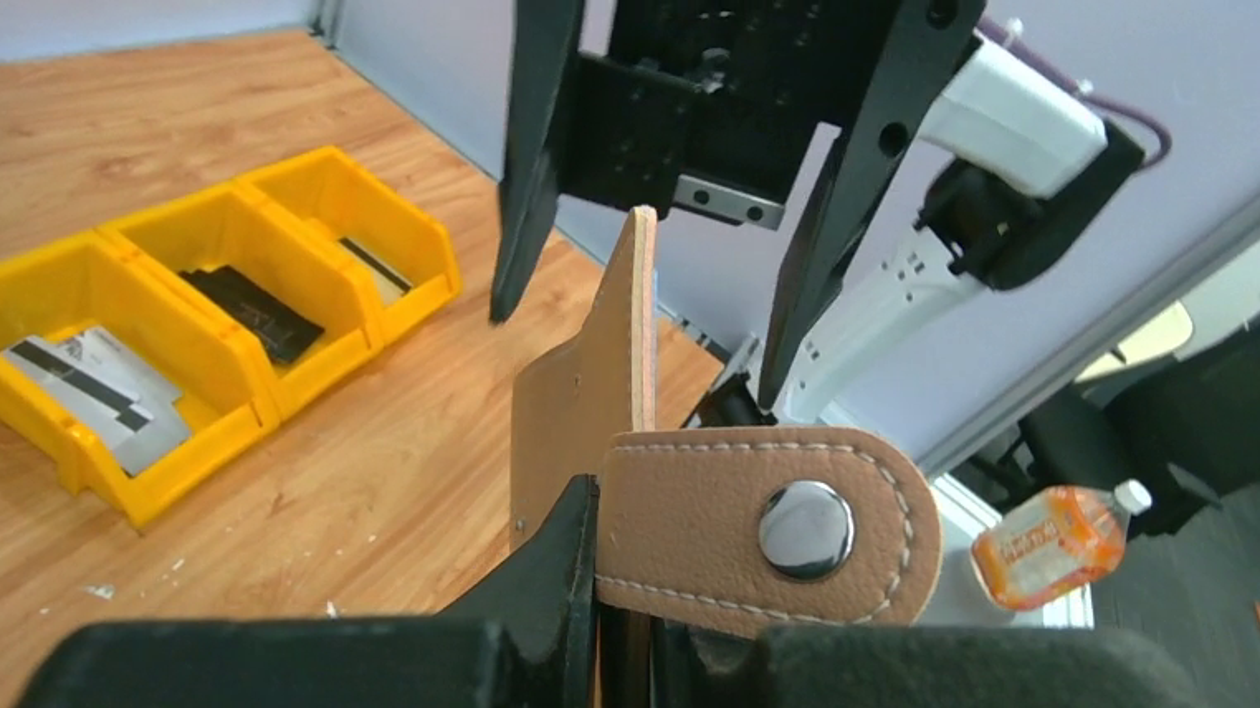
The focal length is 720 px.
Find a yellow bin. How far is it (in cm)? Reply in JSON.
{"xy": [78, 285], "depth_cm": 50.8}
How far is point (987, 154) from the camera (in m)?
0.417
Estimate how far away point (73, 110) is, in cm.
65.9
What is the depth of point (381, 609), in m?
0.512
